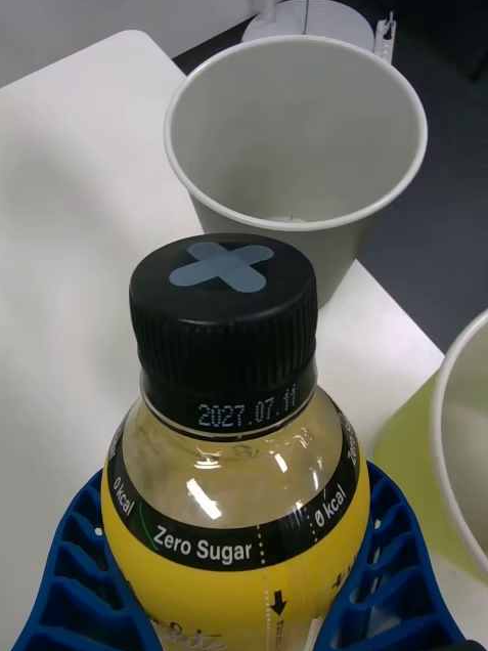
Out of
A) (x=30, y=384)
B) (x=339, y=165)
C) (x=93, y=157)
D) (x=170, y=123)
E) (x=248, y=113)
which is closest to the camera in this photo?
(x=170, y=123)

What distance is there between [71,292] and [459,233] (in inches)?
51.92

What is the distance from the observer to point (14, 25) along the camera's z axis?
1303 mm

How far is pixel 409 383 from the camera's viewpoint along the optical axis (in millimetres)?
466

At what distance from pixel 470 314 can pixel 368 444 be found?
101.9cm

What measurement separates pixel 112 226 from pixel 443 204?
4.187 ft

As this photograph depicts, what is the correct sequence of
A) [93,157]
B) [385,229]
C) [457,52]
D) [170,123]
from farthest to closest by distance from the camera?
[457,52] > [385,229] > [93,157] > [170,123]

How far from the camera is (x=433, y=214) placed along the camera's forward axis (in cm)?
141.5

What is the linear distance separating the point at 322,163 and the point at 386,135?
99mm

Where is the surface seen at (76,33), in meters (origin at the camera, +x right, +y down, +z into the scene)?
(-0.603, -1.050, 1.428)

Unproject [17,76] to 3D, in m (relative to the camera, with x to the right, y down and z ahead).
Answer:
(-0.808, -0.891, 1.417)

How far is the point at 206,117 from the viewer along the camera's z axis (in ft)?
1.237

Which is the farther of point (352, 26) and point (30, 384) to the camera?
point (352, 26)

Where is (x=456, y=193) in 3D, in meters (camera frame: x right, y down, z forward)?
(0.765, -0.473, 1.445)

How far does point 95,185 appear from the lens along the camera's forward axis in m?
0.599

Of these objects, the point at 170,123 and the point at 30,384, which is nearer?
the point at 170,123

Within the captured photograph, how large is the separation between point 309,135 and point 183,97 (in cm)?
15.7

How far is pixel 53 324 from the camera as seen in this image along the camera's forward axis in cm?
51.4

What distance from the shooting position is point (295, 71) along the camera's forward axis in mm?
379

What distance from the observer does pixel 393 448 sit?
0.353 meters

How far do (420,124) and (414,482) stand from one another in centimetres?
27.1

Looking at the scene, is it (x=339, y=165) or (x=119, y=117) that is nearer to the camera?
(x=339, y=165)

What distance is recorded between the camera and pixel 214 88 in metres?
0.365
